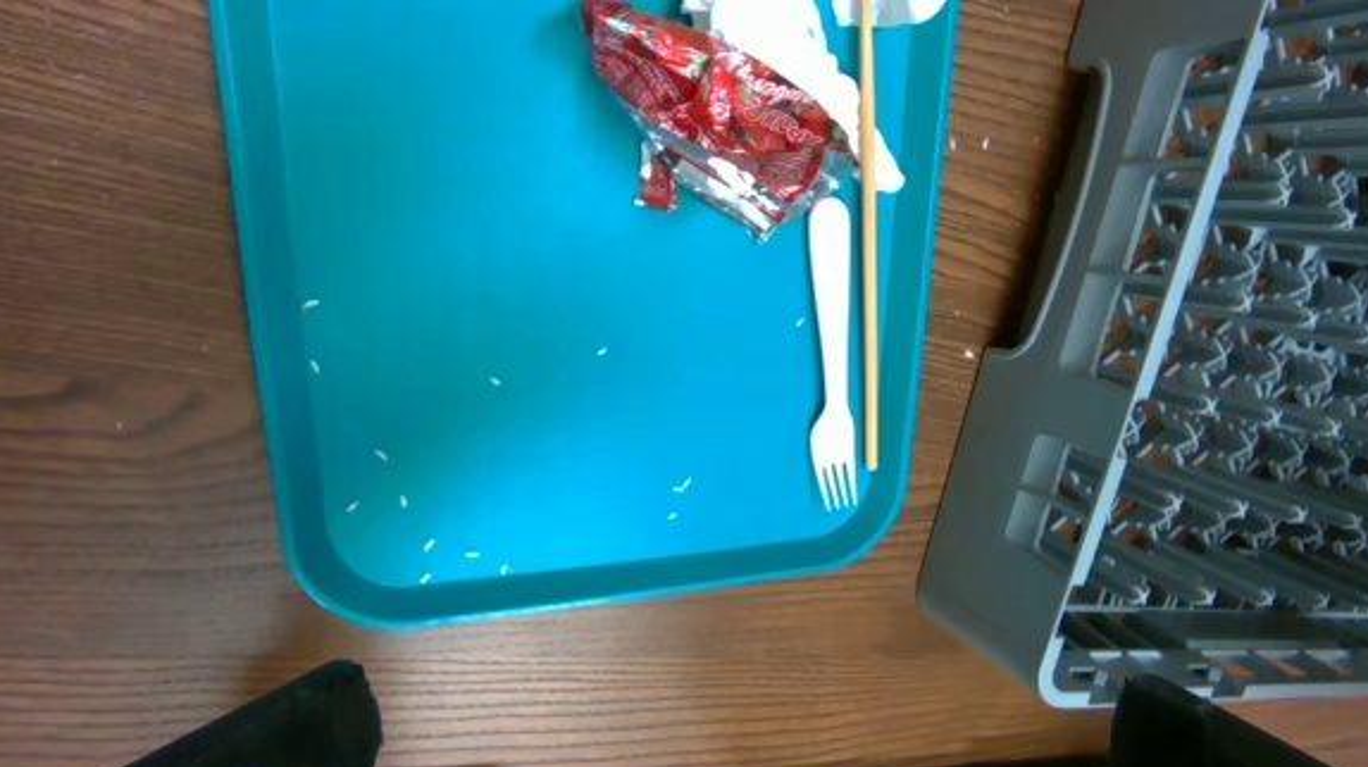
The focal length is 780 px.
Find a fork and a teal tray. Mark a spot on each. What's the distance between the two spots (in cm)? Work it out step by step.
Fork: at (830, 213), depth ≈ 37.2 cm
Teal tray: at (549, 346), depth ≈ 34.7 cm
Offset across the image ≈ 14.5 cm
Depth offset = 37.2 - 34.7 = 2.5 cm
Straight-line distance = √(offset across the image² + depth offset²) = √(14.5² + 2.5²) = 14.7 cm
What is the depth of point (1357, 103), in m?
0.401
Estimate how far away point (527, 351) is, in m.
0.345
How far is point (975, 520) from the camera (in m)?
0.436
